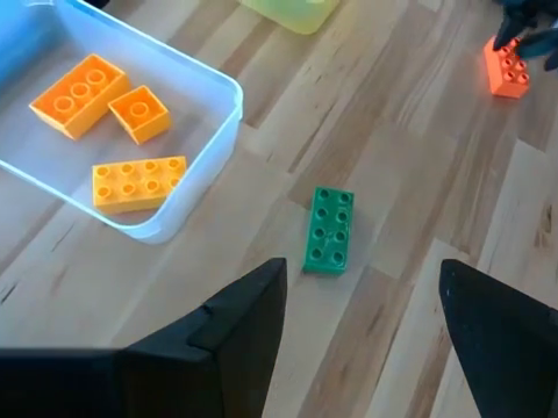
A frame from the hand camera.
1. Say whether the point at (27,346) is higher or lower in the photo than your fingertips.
Lower
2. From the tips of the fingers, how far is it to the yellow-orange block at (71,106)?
Around 11.2 inches
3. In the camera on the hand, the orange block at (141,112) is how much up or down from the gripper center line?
1.2 inches up
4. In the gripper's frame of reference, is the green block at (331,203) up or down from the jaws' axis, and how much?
1.5 inches down
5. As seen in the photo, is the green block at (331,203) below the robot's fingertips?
No
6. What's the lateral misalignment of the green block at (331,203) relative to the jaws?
0.6 inches to the left
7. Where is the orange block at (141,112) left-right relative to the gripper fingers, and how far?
6.5 inches to the left
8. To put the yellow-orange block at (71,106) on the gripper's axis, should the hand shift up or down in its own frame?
Up
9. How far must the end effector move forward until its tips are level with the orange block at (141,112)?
Around 8.1 inches
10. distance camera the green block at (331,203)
Around 11.6 inches
